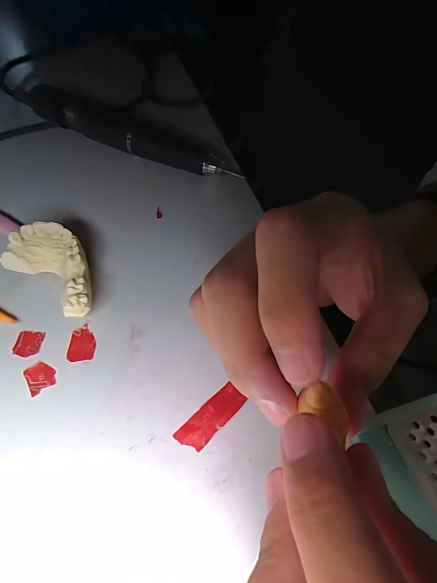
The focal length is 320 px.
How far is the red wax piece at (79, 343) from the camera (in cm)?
19.2
